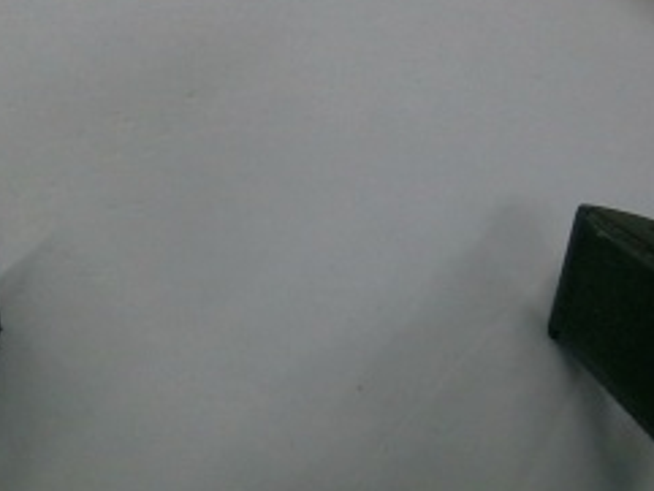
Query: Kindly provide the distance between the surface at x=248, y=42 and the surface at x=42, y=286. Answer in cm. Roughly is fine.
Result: 7cm
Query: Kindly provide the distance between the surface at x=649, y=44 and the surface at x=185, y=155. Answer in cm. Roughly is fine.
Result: 10cm
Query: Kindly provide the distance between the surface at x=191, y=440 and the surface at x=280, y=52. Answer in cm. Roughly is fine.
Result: 8cm
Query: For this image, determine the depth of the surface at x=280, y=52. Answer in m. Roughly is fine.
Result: 0.12m
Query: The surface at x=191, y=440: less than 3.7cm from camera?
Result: no
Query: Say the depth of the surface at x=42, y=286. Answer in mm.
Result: 94mm
